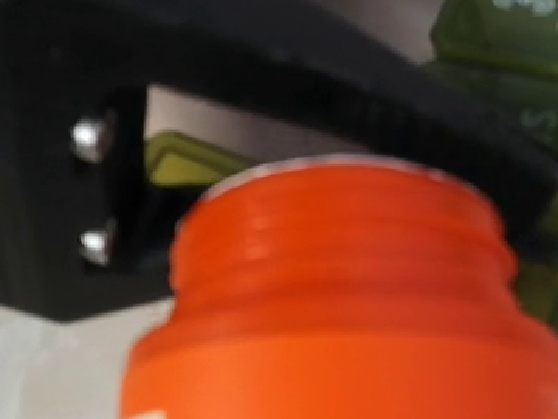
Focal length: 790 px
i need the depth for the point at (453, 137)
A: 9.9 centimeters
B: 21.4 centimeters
A
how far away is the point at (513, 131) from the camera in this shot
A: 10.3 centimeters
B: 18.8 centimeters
A
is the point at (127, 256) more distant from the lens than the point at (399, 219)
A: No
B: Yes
B
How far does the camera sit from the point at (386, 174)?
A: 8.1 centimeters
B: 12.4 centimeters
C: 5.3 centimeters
A
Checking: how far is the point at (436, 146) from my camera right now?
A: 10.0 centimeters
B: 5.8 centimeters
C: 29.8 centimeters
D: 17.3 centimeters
A
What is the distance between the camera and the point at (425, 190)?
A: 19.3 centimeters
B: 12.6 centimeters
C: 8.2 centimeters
C
